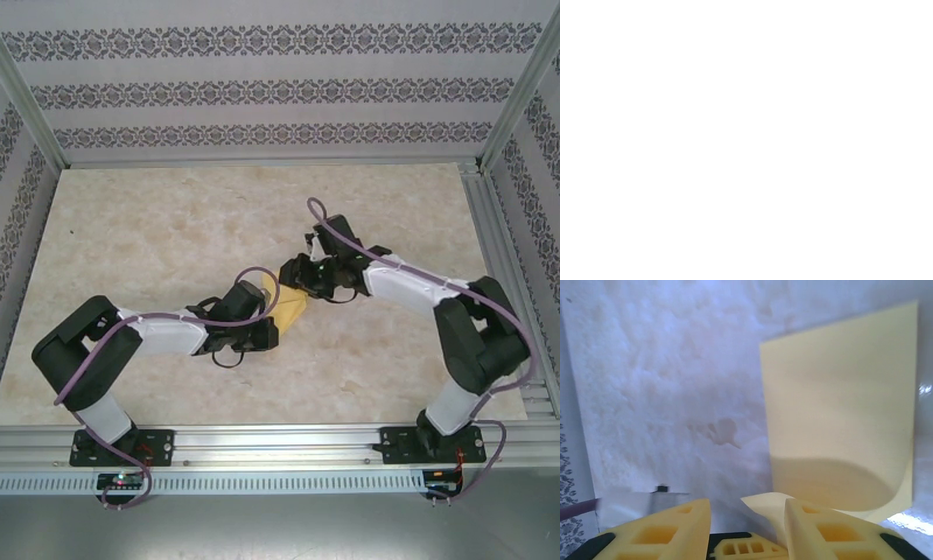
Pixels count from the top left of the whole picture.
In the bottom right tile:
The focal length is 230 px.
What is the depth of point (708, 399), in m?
0.221
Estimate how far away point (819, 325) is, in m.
0.142
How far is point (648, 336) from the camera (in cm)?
27.3
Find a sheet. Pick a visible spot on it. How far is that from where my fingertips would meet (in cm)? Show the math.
Where the fingertips would meet: at (748, 508), depth ≈ 9.3 cm
Sheet: at (839, 426), depth ≈ 14.4 cm
Forward = object depth - fingertip depth = 14.4 - 9.3 = 5.1 cm
Right of the fingertips ≈ 5.8 cm
Down from the fingertips ≈ -3.3 cm
Distance = √(forward² + right² + down²) = √(5.1² + 5.8² + (-3.3)²) = 8.4 cm
